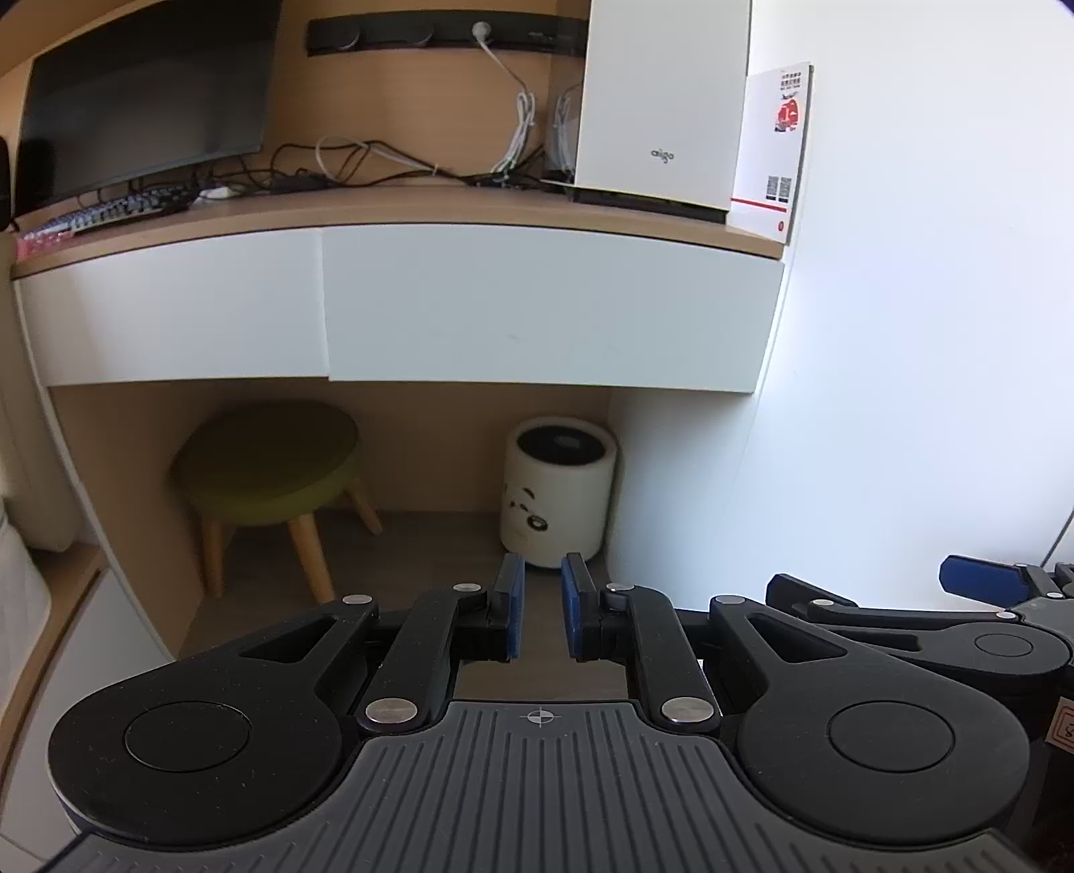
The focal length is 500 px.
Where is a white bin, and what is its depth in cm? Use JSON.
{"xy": [557, 497], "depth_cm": 113.0}
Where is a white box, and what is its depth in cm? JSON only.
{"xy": [664, 101], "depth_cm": 50.6}
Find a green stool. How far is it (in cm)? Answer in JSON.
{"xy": [268, 464], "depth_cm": 93.9}
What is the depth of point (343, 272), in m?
0.454
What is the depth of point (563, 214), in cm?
45.7
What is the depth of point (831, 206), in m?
0.423
